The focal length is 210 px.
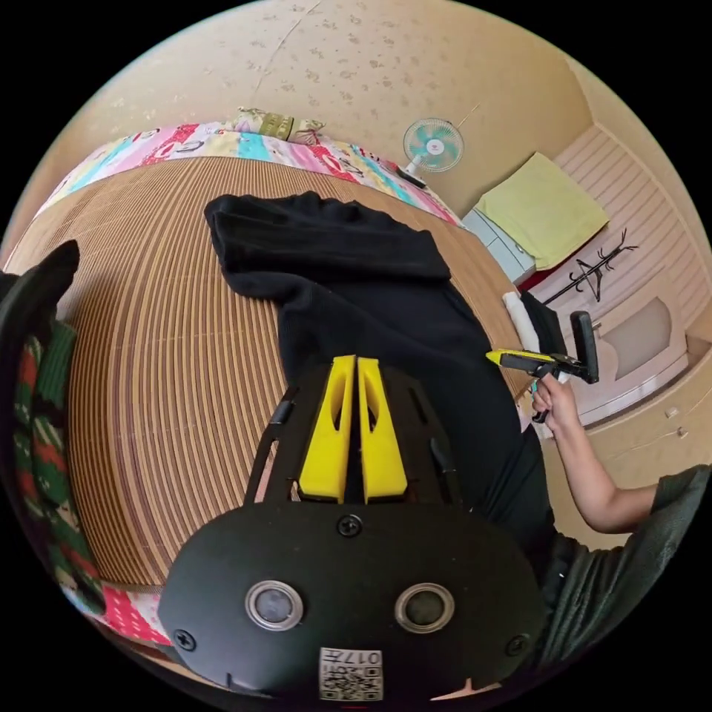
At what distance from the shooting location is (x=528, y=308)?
2.405 feet

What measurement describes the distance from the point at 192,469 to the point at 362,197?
2.754 ft

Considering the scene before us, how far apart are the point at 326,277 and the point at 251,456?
0.936ft

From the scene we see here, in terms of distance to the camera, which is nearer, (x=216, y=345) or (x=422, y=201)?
(x=216, y=345)

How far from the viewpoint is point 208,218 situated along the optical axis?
0.888 feet

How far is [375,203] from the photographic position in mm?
622

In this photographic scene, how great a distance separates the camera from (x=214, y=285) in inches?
9.65

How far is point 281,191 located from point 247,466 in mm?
604

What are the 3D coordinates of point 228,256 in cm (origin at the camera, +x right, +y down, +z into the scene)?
(-19.2, -15.7, 24.7)

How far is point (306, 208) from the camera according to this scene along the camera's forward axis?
37.8 cm

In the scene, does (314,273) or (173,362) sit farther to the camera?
(314,273)

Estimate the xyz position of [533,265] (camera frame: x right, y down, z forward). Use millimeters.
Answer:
(1647, -934, 1420)

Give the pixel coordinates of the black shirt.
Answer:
(371,297)

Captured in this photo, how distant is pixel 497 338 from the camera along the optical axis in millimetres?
623

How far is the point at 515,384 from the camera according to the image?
564 mm

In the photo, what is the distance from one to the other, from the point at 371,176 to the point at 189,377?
1160 millimetres

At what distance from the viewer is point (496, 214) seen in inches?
59.77

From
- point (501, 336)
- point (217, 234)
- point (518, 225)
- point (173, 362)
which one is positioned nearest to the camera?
point (173, 362)
